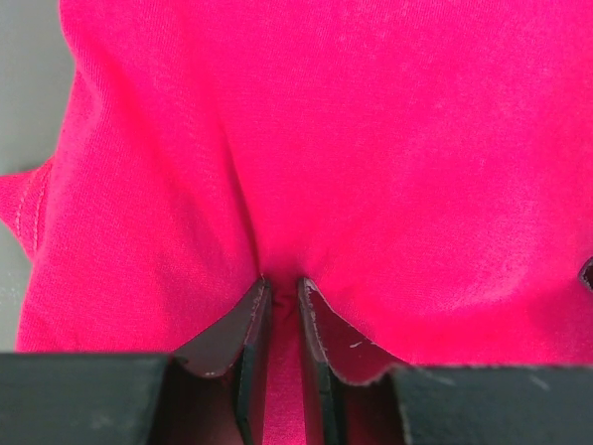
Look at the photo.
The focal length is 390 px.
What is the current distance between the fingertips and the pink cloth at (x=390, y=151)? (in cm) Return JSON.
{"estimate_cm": 6.4}
